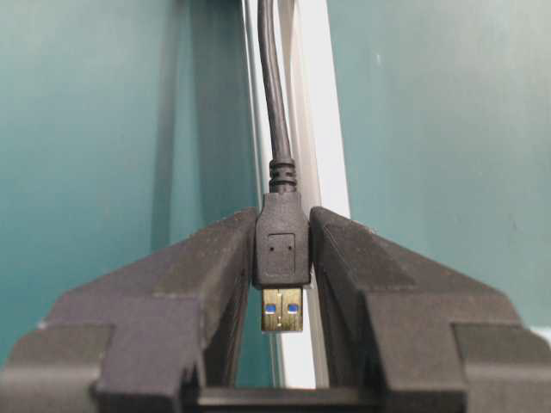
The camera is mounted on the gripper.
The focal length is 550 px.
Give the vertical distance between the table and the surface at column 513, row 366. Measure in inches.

6.2 inches

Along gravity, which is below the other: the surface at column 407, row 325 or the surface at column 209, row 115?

The surface at column 209, row 115

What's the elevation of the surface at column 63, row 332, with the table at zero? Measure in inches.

5.8 inches

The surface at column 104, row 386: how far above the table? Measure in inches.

6.1 inches

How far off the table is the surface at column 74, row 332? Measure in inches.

5.8 inches

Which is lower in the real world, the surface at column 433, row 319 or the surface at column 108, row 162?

The surface at column 108, row 162

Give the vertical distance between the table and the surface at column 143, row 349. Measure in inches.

5.9 inches

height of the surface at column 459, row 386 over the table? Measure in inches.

6.2 inches

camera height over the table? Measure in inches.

8.3 inches

